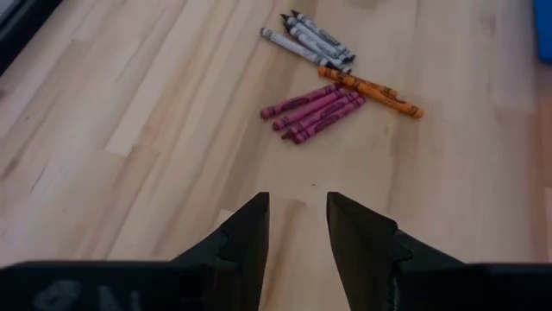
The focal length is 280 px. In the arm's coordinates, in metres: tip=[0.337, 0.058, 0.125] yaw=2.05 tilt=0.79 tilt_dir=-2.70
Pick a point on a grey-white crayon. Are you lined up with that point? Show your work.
Grey-white crayon: at (274, 37)
Spot straight below the gripper: (286, 250)
Offset right in the picture ≈ -0.010 m
Offset up in the picture ≈ 0.213 m
Picture right, in the arm's axes = (cos(yaw), sin(yaw)) = (cos(2.05), sin(2.05)) = (-0.461, 0.887)
Picture up, in the arm's axes = (-sin(yaw), cos(yaw)) = (-0.887, -0.461)
Move = offset right · picture right + offset up · picture up = -0.010 · (-0.461, 0.887) + 0.213 · (-0.887, -0.461) = (-0.184, -0.107) m
New position = tip + move = (0.337, 0.058) + (-0.184, -0.107) = (0.153, -0.049) m
Length of the move = √((-0.184)² + (-0.107)²) = 0.213 m
Lined up (within 0.02 m)? 0.213 ≥ 0.02, so no
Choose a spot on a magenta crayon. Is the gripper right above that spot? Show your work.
Magenta crayon: at (297, 102)
Spot straight below the gripper: (286, 250)
Offset right in the picture ≈ 0.012 m
Offset up in the picture ≈ 0.134 m
Picture right, in the arm's axes = (cos(yaw), sin(yaw)) = (cos(2.05), sin(2.05)) = (-0.461, 0.887)
Picture up, in the arm's axes = (-sin(yaw), cos(yaw)) = (-0.887, -0.461)
Move = offset right · picture right + offset up · picture up = 0.012 · (-0.461, 0.887) + 0.134 · (-0.887, -0.461) = (-0.124, -0.051) m
New position = tip + move = (0.337, 0.058) + (-0.124, -0.051) = (0.213, 0.007) m
Length of the move = √((-0.124)² + (-0.051)²) = 0.134 m
Lined up (within 0.02 m)? 0.134 ≥ 0.02, so no
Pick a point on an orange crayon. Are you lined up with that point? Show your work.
Orange crayon: at (373, 90)
Spot straight below the gripper: (286, 250)
Offset right in the picture ≈ 0.086 m
Offset up in the picture ≈ 0.147 m
Picture right, in the arm's axes = (cos(yaw), sin(yaw)) = (cos(2.05), sin(2.05)) = (-0.461, 0.887)
Picture up, in the arm's axes = (-sin(yaw), cos(yaw)) = (-0.887, -0.461)
Move = offset right · picture right + offset up · picture up = 0.086 · (-0.461, 0.887) + 0.147 · (-0.887, -0.461) = (-0.170, 0.009) m
New position = tip + move = (0.337, 0.058) + (-0.170, 0.009) = (0.167, 0.067) m
Length of the move = √((-0.170)² + 0.009²) = 0.170 m
Lined up (within 0.02 m)? 0.170 ≥ 0.02, so no
